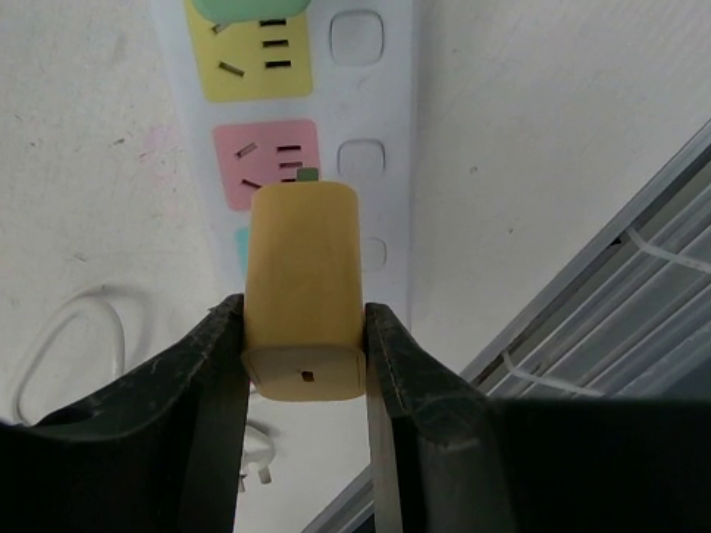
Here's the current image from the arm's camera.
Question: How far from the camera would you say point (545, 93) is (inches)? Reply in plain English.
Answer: Point (545, 93) is at a depth of 8.4 inches.

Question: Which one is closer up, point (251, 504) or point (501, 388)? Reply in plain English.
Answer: The nearer to the camera, of point (251, 504) and point (501, 388), is point (501, 388).

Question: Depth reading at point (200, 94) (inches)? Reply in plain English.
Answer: Point (200, 94) lies at roughly 7.0 inches from the camera.

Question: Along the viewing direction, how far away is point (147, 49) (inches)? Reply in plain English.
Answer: From where the picture was taken, point (147, 49) is about 7.7 inches away.

